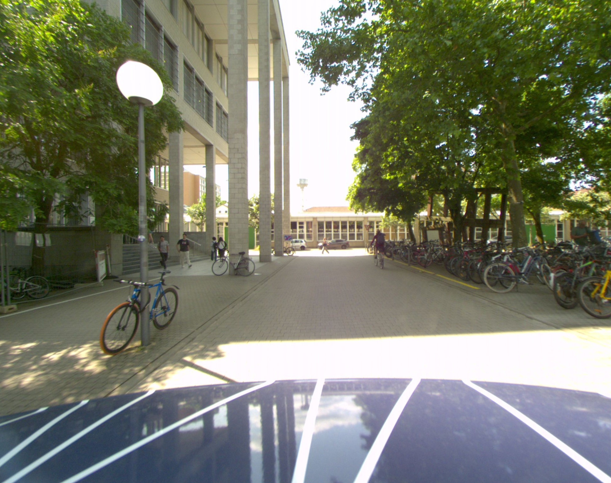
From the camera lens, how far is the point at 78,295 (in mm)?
8930

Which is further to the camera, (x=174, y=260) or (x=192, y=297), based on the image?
(x=174, y=260)

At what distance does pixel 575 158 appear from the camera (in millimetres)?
13603

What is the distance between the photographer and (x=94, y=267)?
956cm

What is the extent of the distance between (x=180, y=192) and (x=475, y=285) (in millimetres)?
16149

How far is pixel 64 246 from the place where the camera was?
1186 cm

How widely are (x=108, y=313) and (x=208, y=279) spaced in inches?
187

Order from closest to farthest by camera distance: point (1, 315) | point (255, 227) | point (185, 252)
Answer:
point (1, 315) < point (185, 252) < point (255, 227)

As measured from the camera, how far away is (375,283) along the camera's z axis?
9.76 m

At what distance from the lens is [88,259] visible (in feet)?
38.8

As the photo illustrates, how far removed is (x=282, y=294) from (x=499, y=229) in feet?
52.5

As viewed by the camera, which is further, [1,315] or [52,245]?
[52,245]

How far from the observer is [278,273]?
13137mm

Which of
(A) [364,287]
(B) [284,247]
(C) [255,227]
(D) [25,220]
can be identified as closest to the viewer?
(D) [25,220]

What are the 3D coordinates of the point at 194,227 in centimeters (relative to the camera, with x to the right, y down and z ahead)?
(-1724, -216, 4551)

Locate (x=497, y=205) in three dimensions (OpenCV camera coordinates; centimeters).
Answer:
(1597, -300, 2246)

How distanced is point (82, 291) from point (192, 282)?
3.14 meters

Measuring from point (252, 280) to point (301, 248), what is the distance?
28.3 meters

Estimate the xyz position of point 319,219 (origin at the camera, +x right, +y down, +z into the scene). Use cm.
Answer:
(230, -332, 4258)

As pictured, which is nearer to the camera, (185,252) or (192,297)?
(192,297)

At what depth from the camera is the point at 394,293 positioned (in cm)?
795

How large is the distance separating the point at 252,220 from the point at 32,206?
34.7 metres

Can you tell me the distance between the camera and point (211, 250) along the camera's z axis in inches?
896
